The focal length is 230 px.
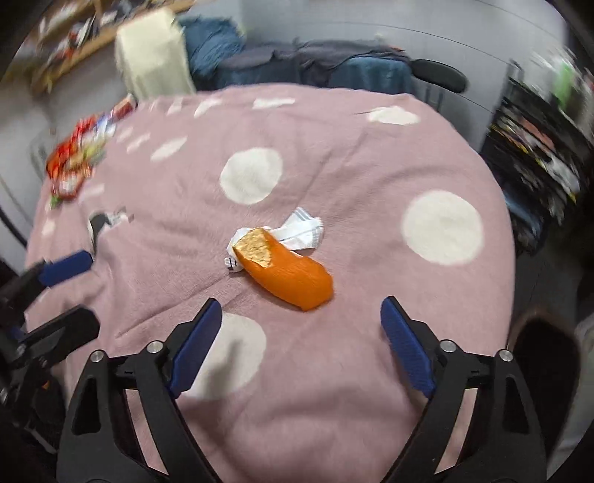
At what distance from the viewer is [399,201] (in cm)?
17.1

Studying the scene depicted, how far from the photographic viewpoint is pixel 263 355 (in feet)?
0.39

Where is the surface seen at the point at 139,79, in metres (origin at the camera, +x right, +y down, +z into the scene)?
(-1.044, -1.031, 0.903)

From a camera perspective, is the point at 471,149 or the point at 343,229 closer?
the point at 343,229

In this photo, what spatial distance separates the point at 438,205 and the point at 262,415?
7.36 inches

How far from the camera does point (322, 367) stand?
0.337 feet

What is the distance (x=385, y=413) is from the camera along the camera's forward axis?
7.8 cm

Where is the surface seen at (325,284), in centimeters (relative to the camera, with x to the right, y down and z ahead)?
(1.6, 3.0, 15.3)

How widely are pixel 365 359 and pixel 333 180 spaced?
0.16 meters

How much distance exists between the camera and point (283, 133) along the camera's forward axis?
253 millimetres

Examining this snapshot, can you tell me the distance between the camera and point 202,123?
13.60 inches

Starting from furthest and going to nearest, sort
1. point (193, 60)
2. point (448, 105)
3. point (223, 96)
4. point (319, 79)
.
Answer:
point (193, 60)
point (448, 105)
point (319, 79)
point (223, 96)

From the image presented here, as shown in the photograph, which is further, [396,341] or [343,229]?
[343,229]

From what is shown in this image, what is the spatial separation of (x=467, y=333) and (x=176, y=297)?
0.21 m

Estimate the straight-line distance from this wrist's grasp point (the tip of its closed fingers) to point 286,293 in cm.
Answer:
2.7

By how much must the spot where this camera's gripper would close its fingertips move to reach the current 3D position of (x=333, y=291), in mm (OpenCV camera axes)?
(22, 0, 31)

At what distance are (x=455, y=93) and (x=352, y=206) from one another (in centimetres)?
119.0

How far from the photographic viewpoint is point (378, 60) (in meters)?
0.70

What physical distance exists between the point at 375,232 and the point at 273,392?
131 millimetres

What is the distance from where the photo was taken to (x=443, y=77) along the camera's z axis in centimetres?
72.8

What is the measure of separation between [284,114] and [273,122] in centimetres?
2.5

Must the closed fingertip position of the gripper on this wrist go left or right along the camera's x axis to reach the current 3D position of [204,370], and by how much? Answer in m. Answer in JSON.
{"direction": "left", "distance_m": 0.059}

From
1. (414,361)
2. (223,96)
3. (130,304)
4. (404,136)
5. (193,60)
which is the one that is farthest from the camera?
(193,60)

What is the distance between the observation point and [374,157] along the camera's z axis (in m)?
0.20

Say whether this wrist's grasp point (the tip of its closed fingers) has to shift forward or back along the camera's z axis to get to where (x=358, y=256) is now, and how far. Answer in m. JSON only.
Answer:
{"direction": "forward", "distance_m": 0.039}

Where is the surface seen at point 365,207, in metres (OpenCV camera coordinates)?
(0.053, -0.027, 0.184)

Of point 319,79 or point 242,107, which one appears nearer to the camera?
point 242,107
